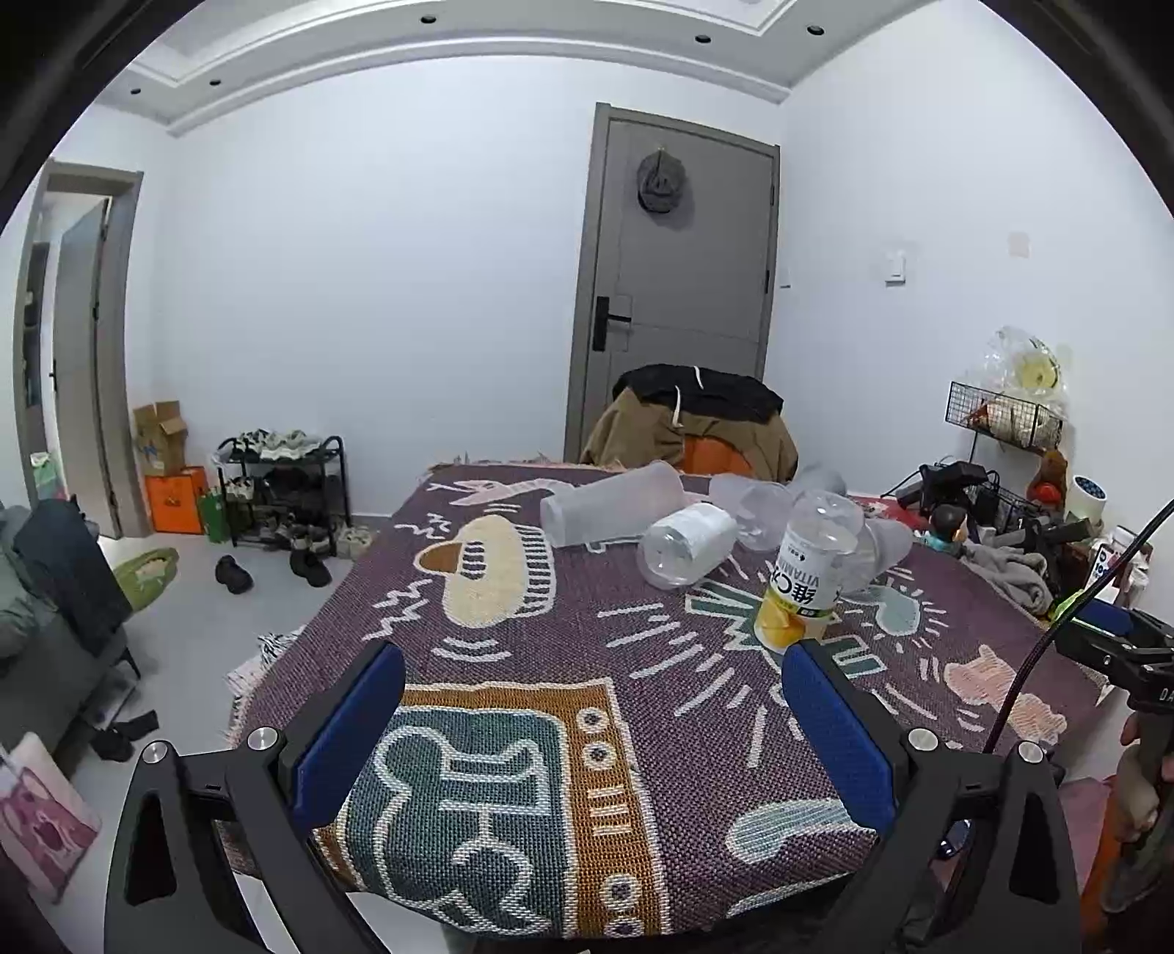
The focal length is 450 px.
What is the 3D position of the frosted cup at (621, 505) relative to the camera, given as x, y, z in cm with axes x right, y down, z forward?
(3.4, -0.5, 50.2)

